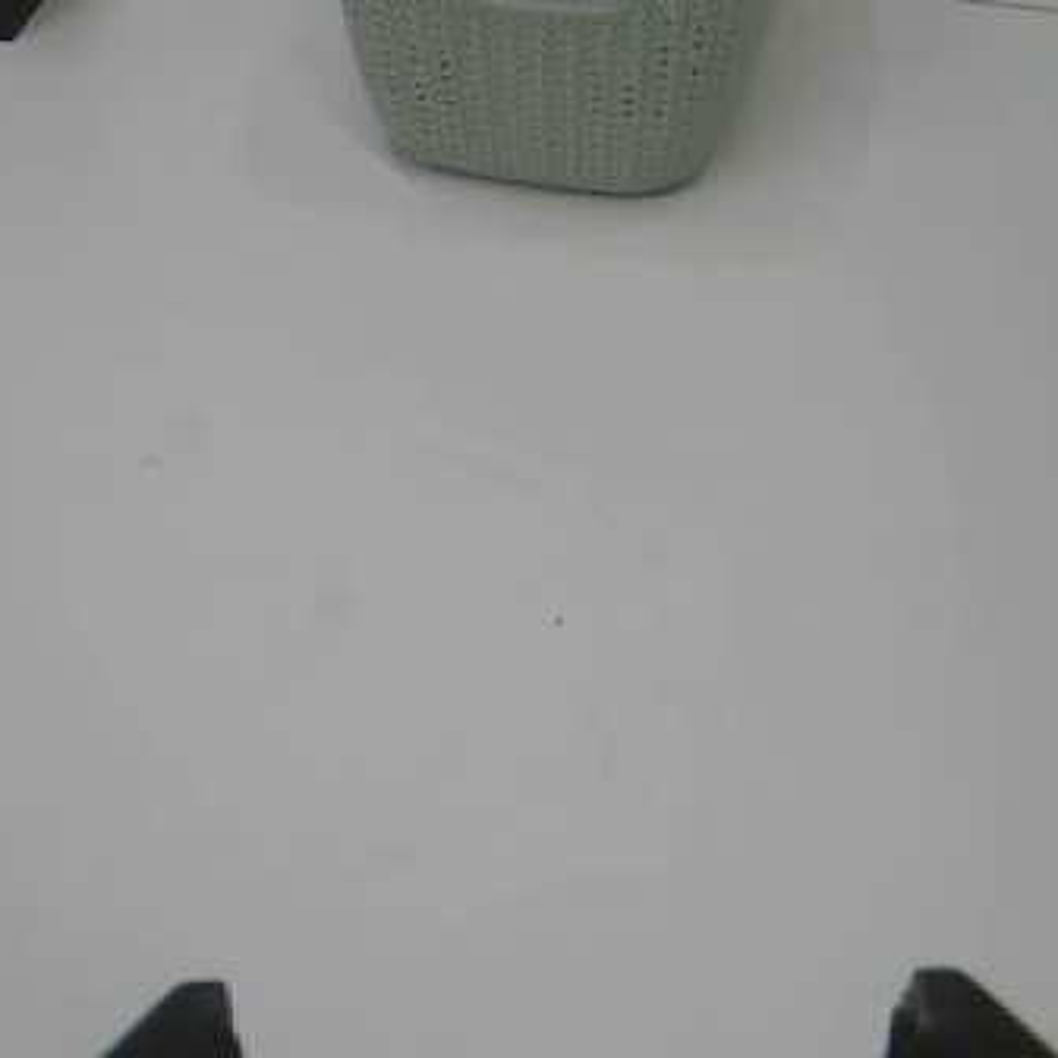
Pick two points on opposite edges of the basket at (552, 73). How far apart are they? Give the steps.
Real size: about 13.1 cm
Opposite edges: (369, 99), (741, 99)
Size in the image = 741 - 369 = 372 px
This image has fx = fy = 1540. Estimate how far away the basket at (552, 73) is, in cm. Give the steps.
Distance from the camera = focal length * real size / size in the image = 1540 * 13.1 / 372 = 54.2 cm
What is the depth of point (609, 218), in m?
0.555
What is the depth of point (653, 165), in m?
0.547
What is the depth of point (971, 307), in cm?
52.5
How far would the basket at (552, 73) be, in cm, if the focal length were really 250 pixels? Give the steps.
Distance from the camera = focal length * real size / size in the image = 250 * 13.1 / 372 = 8.8 cm
